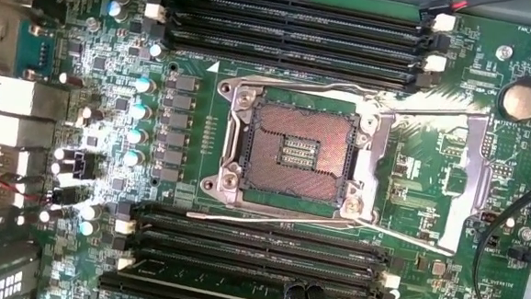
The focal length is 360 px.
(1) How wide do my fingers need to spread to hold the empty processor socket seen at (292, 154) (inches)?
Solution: 2.3
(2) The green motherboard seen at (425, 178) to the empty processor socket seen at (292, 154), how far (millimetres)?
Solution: 76
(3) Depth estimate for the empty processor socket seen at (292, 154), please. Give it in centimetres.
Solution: 20.4
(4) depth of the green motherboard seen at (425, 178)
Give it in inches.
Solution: 8.0
